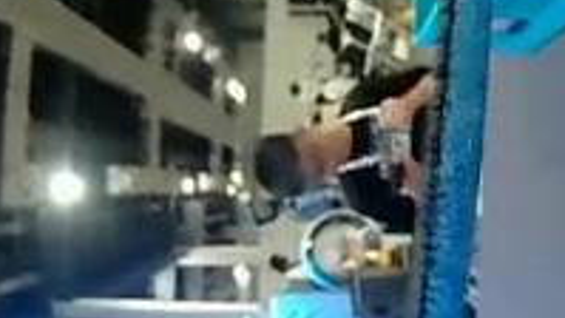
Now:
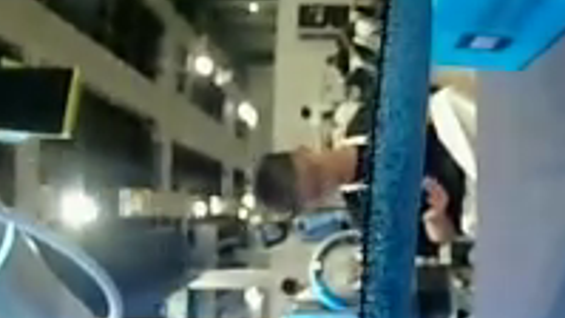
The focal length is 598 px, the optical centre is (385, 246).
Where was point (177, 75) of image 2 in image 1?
[165, 51]
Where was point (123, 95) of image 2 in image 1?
[111, 72]
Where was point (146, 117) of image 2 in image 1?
[134, 94]
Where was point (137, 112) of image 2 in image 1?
[126, 89]
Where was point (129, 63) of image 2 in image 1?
[117, 40]
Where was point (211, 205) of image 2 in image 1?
[199, 182]
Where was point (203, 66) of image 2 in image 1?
[191, 43]
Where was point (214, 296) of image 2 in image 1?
[202, 273]
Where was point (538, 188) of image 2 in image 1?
[549, 175]
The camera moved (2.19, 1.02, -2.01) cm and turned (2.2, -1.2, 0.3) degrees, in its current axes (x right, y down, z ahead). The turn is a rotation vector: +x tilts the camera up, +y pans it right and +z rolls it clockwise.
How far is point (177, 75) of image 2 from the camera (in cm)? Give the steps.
Same point in image 1: (165, 51)
Lens distortion: too large to triangulate
Estimated depth ≈ 735.3 cm
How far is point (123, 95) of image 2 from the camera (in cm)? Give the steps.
Same point in image 1: (111, 72)
Lens distortion: too large to triangulate
Estimated depth ≈ 710.0 cm
